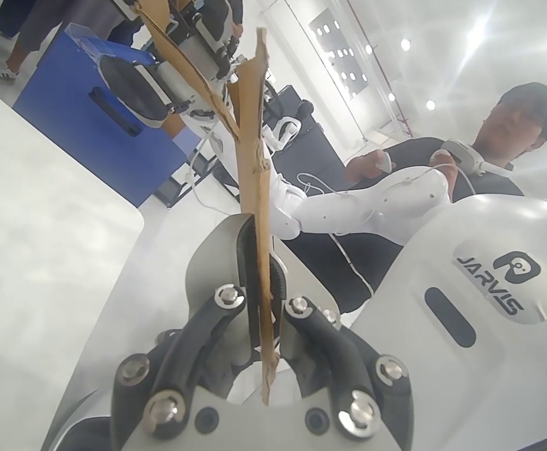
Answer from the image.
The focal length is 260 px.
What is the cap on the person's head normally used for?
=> Covering and shading the head
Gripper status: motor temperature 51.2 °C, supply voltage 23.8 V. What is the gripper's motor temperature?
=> The gripper's motor temperature is 51.2 °C.
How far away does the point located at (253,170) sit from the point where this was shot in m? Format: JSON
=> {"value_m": 0.12}
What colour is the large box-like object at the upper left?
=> Blue
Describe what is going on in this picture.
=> A robot gripper is holding a torn strip of brown, cardboard-like material upright in a bright indoor room. Another robot arm and gripper are at the upper left, and a person in a dark top and cap stands on the right. A white robot body and a blue box-like object are also in view.
